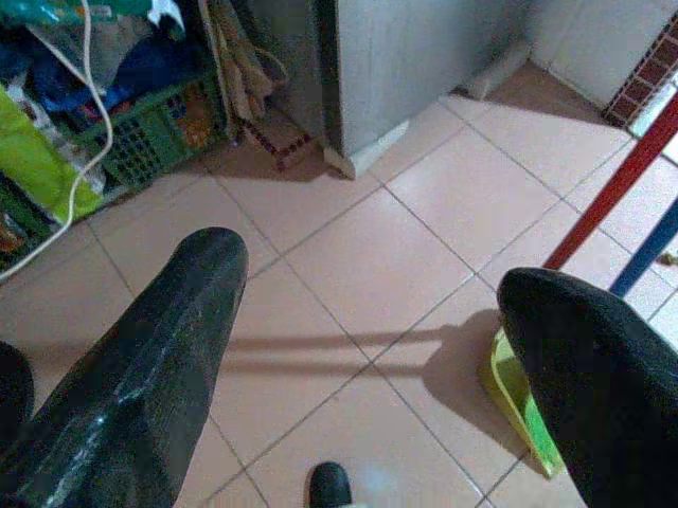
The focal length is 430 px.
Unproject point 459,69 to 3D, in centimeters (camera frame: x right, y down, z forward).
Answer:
(26.3, -41.7, 97.5)

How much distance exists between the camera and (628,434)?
0.061 m

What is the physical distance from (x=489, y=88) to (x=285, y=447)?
95.5 centimetres

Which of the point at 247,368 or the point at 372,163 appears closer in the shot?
the point at 247,368

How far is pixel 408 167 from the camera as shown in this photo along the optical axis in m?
1.012

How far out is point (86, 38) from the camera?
1.906 feet

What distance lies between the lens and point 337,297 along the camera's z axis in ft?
2.872

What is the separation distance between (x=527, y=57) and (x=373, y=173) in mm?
553

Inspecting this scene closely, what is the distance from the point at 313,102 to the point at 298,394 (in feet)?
1.848

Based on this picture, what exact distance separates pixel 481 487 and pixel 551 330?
769 millimetres

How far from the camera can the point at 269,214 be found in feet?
3.138

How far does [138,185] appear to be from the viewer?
3.002 ft

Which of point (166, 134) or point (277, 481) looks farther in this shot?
point (166, 134)

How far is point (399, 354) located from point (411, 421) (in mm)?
123

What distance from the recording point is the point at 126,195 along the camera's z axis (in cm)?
97.4

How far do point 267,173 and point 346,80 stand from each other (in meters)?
0.331

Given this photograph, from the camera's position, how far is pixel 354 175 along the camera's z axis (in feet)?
3.224

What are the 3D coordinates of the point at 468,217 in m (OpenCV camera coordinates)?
(0.277, -0.079, 0.955)

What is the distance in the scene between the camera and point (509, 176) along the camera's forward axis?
100.1 cm

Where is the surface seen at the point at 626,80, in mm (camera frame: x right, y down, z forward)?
(653, -398, 990)

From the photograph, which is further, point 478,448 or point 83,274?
point 83,274
